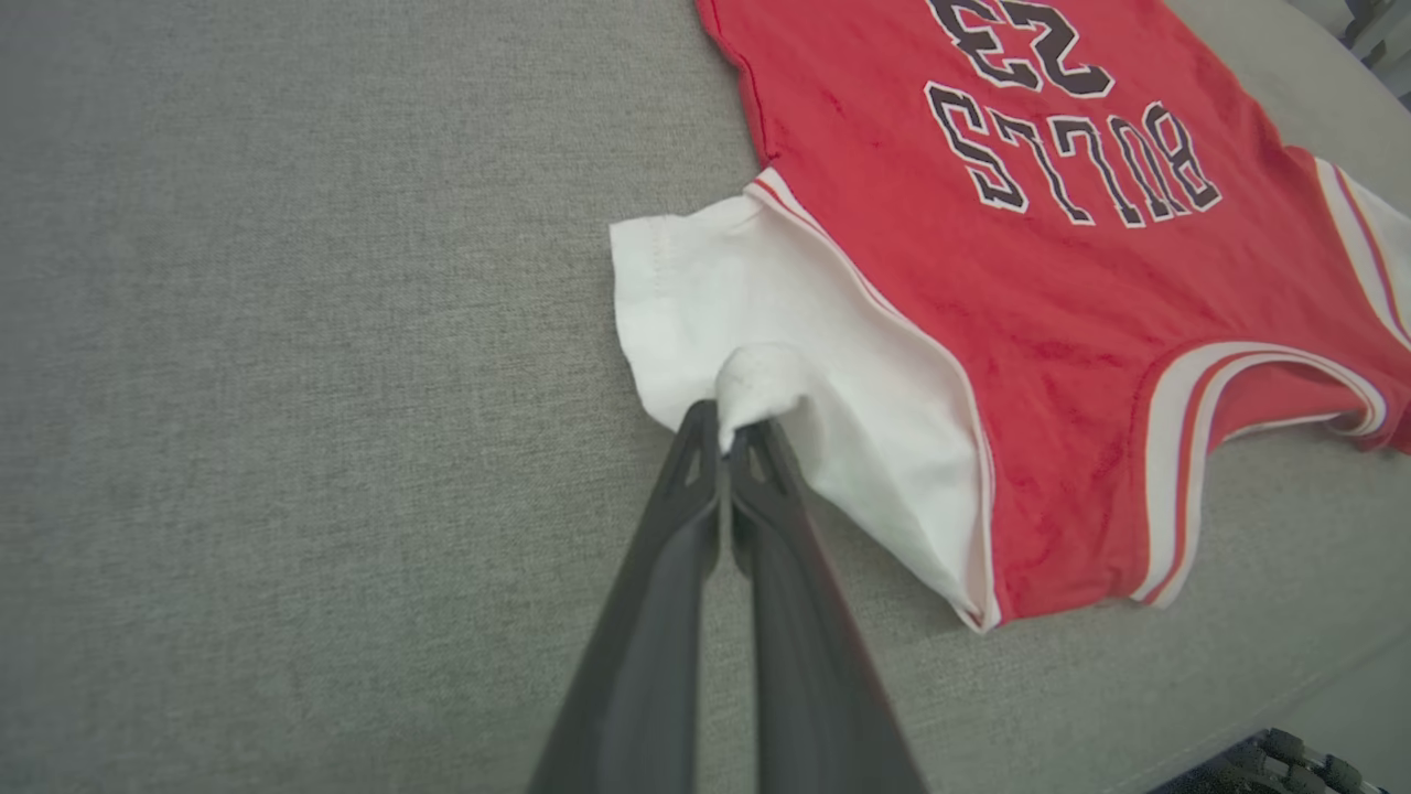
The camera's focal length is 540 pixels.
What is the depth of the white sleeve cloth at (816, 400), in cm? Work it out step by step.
Real size ≈ 14.9 cm
Opposite edges: (639, 218), (993, 582)
Size in pixels = √((993 - 639)² + (582 - 218)²) = 508 px
Distance from the camera = focal length × real size / size in pixels = 540 × 14.9 / 508 = 15.8 cm
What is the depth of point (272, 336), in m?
0.14
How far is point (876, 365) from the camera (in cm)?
16.3
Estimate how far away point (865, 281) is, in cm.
16.8
